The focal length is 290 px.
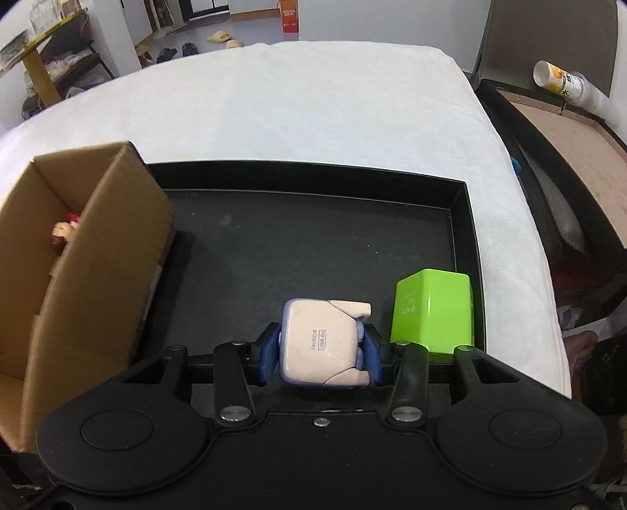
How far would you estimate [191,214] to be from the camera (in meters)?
0.247

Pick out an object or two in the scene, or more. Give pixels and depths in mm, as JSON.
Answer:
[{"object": "black tray", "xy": [313, 251], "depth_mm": 225}, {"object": "green block", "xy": [433, 310], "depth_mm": 150}, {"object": "small cream toy", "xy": [322, 343], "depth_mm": 119}]

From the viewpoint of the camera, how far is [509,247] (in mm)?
219

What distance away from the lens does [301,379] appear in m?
0.113

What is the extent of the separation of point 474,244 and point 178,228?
0.244 meters

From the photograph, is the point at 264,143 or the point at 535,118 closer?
the point at 264,143

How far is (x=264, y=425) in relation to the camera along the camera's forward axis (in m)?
0.054

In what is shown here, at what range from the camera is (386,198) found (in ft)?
0.796

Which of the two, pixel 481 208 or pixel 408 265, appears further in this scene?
pixel 481 208

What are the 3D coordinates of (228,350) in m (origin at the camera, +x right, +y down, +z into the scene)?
(-0.031, 0.030, 0.091)

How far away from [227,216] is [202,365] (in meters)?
0.179

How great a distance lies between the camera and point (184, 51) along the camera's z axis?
4.772 feet

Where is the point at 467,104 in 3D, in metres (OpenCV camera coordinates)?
(0.204, -0.219, 0.331)

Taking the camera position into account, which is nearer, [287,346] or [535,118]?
[287,346]

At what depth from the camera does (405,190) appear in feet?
0.766

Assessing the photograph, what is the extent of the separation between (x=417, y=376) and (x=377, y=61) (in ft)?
1.594

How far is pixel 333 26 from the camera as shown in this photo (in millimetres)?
1110

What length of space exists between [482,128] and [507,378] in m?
0.346
